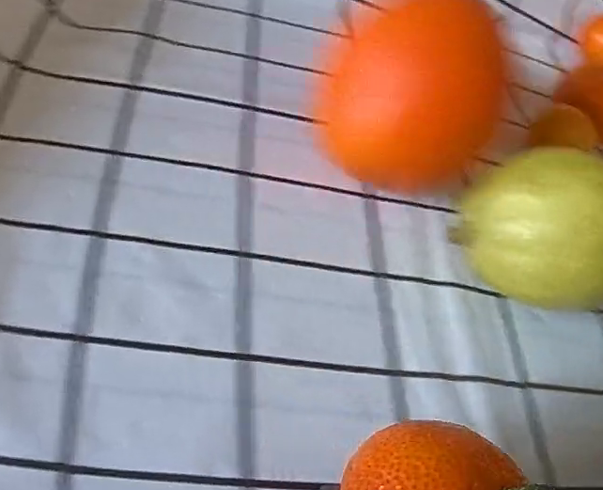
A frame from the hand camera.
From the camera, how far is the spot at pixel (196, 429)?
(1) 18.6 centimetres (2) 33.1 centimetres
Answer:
1
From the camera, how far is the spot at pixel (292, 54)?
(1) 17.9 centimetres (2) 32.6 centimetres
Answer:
2
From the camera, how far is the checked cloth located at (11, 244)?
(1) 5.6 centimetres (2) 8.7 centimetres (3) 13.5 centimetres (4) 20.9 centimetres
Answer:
4
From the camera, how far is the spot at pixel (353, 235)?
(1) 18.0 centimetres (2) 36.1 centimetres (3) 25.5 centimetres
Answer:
3
